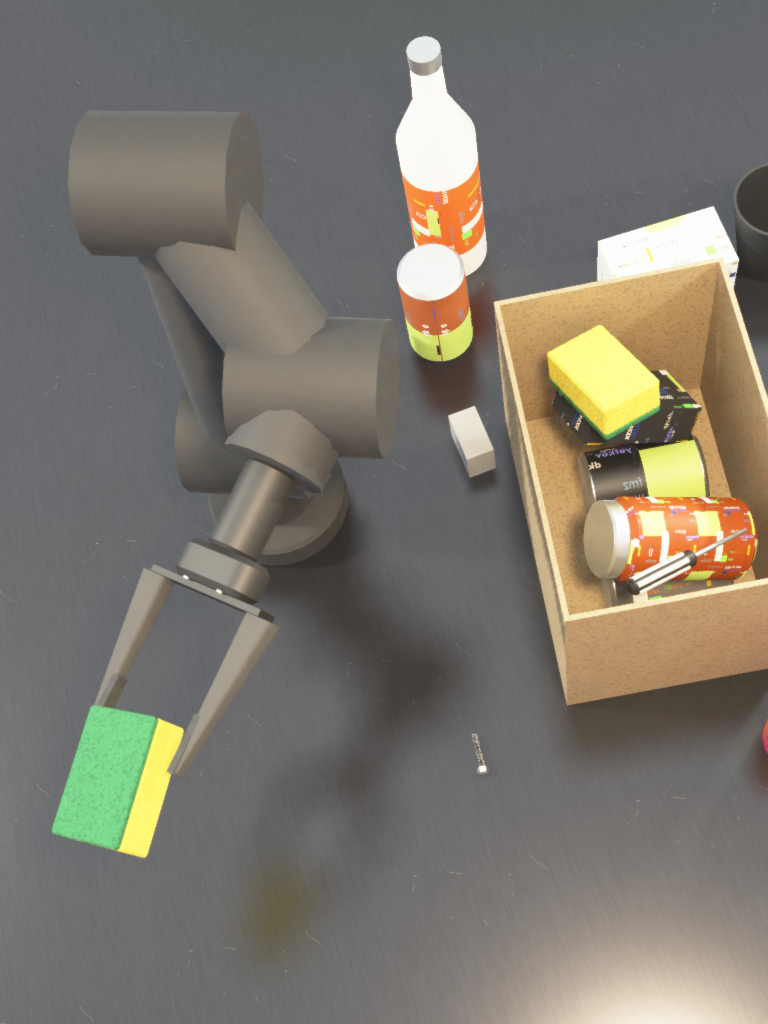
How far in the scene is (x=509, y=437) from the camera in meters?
1.39

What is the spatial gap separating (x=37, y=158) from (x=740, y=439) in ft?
2.92

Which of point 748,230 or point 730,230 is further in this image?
point 730,230

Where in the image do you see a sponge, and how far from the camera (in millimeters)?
(118,780), 973 millimeters

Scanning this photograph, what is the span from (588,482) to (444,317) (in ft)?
0.74

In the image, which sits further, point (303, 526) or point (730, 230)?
point (730, 230)

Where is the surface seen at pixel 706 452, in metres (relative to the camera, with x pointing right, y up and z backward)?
(0.315, 0.058, -1.364)

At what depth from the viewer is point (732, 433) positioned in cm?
128.1

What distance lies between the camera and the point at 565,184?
1523mm

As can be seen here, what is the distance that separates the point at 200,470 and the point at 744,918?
0.61 metres

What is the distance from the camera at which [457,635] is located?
4.333ft

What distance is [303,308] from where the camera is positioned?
39.70 inches

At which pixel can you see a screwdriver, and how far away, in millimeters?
(672,567), 1138 millimeters

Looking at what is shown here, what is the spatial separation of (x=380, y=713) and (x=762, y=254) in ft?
1.93

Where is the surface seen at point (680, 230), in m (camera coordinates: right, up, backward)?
(0.295, 0.280, -1.391)

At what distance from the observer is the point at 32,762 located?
4.334 feet

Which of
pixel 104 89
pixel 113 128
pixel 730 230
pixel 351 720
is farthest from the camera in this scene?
pixel 104 89

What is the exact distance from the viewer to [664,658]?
1199mm

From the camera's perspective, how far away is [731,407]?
126.4 cm
